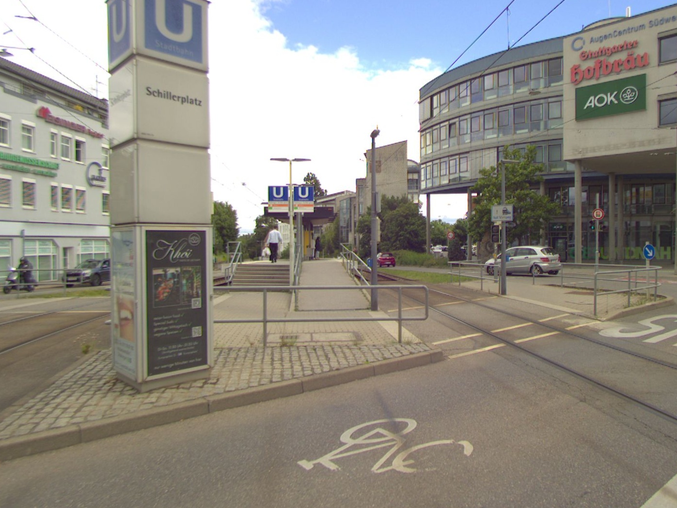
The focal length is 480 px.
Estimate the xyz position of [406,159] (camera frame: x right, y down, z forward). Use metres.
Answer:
(10.68, -14.32, 74.38)

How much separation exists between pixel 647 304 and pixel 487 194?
27.9 metres

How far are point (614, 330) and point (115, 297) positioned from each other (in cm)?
763

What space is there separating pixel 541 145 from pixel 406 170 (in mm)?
35578

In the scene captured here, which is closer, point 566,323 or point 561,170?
point 566,323

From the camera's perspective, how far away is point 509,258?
83.8ft

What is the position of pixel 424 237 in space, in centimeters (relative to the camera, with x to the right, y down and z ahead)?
(1050, -194, 5782)

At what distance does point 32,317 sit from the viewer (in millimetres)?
10478

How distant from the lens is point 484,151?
42780mm

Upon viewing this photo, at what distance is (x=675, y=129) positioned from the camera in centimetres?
2578

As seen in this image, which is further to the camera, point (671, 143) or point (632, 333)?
point (671, 143)

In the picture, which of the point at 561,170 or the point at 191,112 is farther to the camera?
the point at 561,170

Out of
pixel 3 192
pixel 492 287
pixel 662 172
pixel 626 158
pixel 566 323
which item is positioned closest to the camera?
pixel 566 323

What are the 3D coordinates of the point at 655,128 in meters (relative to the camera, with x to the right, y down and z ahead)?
(18.32, -6.97, 26.50)

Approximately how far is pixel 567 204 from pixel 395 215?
22826 mm

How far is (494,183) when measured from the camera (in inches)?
1383

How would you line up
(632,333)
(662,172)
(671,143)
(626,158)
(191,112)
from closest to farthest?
(191,112) < (632,333) < (671,143) < (626,158) < (662,172)

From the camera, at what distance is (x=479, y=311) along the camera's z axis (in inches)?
432

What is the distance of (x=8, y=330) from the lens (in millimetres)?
8699

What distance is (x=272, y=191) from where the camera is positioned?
1720 centimetres

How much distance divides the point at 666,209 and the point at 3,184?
4707cm

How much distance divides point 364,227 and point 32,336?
64519mm

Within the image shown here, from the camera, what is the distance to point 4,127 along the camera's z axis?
91.7 feet
